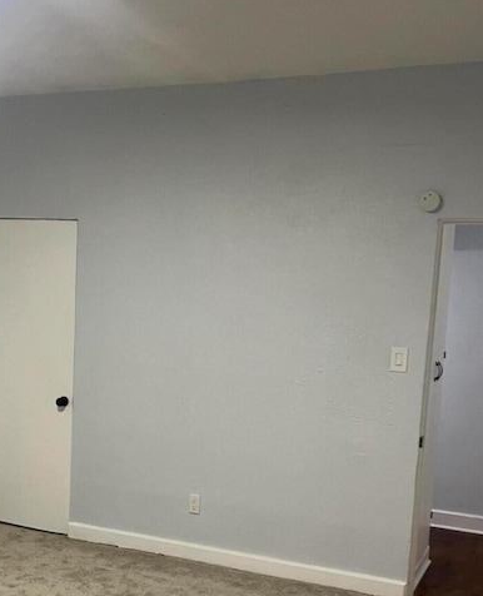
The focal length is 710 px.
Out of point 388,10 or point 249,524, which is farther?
point 249,524

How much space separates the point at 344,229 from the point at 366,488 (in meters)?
1.30

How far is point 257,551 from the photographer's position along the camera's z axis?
12.3 ft

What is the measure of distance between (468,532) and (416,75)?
3.20m

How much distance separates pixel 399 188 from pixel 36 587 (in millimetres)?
2630

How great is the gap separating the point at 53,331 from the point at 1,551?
4.23 ft

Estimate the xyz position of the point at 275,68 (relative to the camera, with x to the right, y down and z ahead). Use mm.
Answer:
(162, -1099, 3528)

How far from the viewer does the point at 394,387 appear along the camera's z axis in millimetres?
3497

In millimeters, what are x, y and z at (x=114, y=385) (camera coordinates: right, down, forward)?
(-732, 502, 4044)

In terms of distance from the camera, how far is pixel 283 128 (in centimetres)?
370

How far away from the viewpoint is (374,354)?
11.6 feet

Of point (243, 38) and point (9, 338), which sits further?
point (9, 338)

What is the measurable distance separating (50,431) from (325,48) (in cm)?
260

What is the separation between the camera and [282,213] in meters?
3.71

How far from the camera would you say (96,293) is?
161 inches

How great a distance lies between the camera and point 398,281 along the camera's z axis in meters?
3.50

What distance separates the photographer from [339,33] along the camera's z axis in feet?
9.86

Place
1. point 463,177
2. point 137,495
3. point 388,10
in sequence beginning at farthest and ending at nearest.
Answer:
point 137,495
point 463,177
point 388,10

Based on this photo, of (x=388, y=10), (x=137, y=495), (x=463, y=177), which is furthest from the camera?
(x=137, y=495)

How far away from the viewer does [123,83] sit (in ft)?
12.8

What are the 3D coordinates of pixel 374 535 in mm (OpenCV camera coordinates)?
(667, 1188, 3524)

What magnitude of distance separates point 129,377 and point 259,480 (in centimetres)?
94

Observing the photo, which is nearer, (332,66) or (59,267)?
(332,66)
